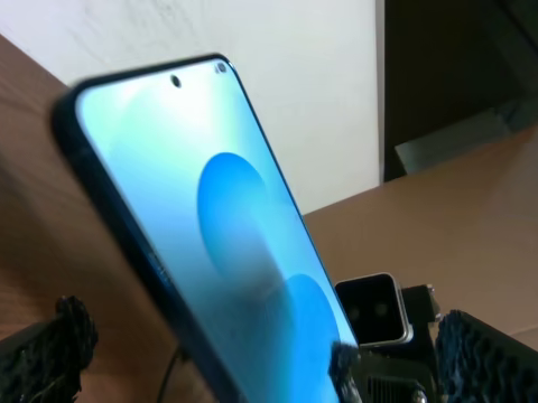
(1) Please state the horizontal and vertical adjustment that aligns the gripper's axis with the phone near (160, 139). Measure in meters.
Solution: Left by 0.025 meters, up by 0.047 meters.
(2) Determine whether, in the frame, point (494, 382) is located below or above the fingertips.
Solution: Below.
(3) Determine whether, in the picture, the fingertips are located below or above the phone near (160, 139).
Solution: Below.
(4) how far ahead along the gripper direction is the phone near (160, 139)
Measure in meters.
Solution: 0.016 meters.
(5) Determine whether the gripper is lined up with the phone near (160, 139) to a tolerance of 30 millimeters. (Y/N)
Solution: N.
